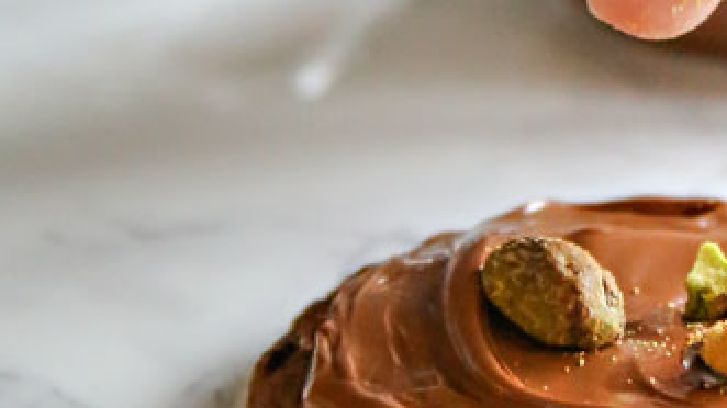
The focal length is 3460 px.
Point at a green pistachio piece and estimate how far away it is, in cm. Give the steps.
Position in the image: (554, 292)
Opposite edges: (488, 257), (624, 327)
Size in pixels = √((624 - 488)² + (327 - 257)²) = 153 px
True size ≈ 1.3 cm
Distance from the camera = focal length × true size / size in pixels = 3460 × 1.3 / 153 = 29.4 cm
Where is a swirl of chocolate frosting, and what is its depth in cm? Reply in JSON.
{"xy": [655, 382], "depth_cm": 28.9}
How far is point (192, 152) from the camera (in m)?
0.349
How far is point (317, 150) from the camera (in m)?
0.349
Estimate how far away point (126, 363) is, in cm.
31.3
